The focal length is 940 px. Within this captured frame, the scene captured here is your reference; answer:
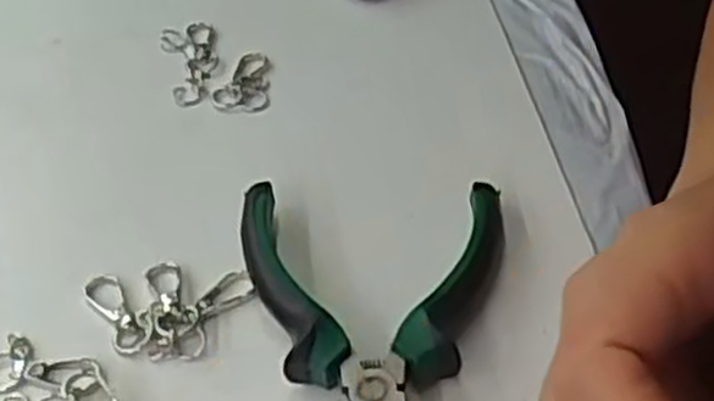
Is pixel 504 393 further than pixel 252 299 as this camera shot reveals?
No

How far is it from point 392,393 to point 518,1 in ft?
0.815

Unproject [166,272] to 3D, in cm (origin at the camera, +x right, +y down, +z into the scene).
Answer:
(-7.0, 2.7, 35.7)

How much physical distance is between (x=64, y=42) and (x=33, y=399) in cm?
20.8

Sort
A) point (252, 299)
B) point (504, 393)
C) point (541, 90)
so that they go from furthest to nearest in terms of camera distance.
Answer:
1. point (541, 90)
2. point (252, 299)
3. point (504, 393)

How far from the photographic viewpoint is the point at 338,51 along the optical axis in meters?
0.473

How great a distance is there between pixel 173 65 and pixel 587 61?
0.196 m

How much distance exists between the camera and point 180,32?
46.5cm

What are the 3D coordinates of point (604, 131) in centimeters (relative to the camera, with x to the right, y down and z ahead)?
(10.9, -3.1, 40.7)

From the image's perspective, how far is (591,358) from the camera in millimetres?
174

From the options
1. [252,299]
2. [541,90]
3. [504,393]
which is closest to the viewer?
[504,393]

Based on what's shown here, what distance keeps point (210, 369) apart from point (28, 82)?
0.663 ft

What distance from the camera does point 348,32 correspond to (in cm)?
47.4

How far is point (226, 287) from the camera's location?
350 millimetres

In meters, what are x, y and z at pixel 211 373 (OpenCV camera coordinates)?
(-0.049, 0.060, 0.328)

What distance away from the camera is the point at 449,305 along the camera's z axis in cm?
32.3

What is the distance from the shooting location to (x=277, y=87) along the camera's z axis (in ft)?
1.438

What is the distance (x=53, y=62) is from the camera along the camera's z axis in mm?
464

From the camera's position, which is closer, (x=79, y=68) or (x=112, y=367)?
(x=112, y=367)

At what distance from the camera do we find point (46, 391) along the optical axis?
32.2 cm

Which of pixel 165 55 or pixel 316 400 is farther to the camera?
pixel 165 55

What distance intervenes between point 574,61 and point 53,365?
26.3cm
